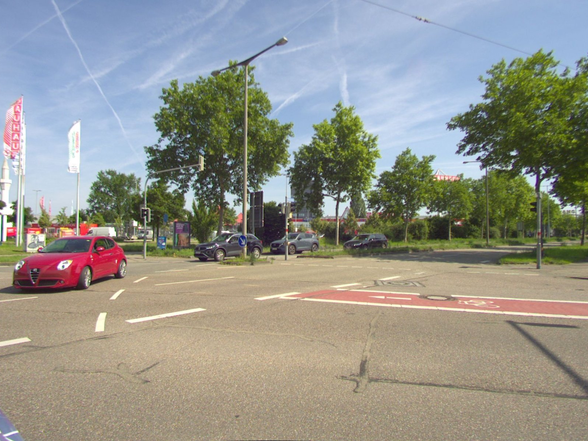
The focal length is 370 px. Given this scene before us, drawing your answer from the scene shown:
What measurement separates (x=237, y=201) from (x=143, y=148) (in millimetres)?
9276

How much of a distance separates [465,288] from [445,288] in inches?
29.7

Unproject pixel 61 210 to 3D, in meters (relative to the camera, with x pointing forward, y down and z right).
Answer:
(57.59, -1.57, -37.88)

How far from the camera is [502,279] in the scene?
13329 mm

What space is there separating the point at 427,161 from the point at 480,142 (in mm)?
22654

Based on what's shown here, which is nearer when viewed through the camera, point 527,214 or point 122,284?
point 122,284

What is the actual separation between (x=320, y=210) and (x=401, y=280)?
29.7 meters

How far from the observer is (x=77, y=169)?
111 feet

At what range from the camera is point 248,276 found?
12.9 m

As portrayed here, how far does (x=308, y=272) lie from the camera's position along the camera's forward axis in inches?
584

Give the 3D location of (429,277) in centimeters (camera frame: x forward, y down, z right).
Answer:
(1362, 200, 487)

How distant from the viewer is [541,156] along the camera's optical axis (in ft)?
65.7

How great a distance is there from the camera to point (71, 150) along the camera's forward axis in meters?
33.2

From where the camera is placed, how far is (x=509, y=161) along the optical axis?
2652 cm

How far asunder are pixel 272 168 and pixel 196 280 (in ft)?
54.2

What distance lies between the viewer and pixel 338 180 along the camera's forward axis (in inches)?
1361

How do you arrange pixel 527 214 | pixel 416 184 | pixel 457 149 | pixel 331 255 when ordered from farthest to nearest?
1. pixel 527 214
2. pixel 416 184
3. pixel 457 149
4. pixel 331 255

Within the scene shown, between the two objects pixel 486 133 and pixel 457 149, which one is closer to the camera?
pixel 486 133

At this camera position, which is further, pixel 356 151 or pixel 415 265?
pixel 356 151

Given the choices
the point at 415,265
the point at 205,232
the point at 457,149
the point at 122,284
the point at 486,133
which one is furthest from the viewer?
the point at 205,232

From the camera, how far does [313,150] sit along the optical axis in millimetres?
35690

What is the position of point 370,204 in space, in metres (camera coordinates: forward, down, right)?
(48.97, -2.00, 9.97)

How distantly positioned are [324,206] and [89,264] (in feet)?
110
